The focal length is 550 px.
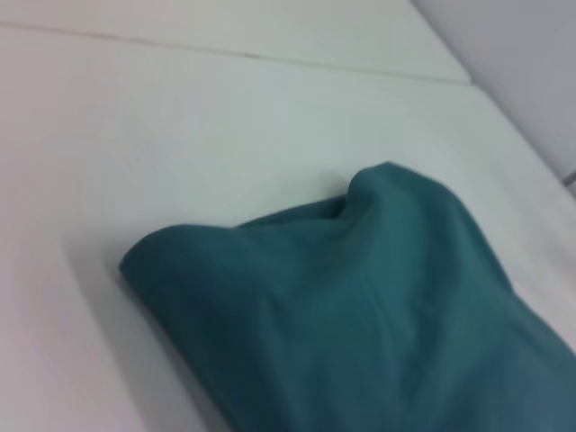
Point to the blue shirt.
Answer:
(361, 307)

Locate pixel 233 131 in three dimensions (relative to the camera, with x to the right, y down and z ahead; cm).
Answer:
(-3.4, -6.3, 38.8)

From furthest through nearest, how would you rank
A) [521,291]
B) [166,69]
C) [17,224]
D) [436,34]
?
[436,34] > [521,291] > [166,69] > [17,224]

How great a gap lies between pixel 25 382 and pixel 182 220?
0.122 metres

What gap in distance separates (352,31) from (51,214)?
1.610 feet

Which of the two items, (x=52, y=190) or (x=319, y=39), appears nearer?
(x=52, y=190)

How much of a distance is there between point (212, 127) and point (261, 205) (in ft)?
0.222

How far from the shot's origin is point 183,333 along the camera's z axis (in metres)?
0.253

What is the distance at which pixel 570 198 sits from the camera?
0.756m

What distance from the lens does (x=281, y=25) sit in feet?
1.786

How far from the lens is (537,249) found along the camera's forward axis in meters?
0.580

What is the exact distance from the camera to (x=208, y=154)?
0.356 m

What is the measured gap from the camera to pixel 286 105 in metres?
0.455

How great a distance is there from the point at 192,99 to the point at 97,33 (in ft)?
0.240

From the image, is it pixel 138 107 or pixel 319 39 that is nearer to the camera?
pixel 138 107

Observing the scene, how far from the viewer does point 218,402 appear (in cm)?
24.6

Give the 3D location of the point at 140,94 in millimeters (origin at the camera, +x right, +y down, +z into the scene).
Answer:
(-90, -80, 353)

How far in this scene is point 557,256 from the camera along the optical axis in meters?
0.602
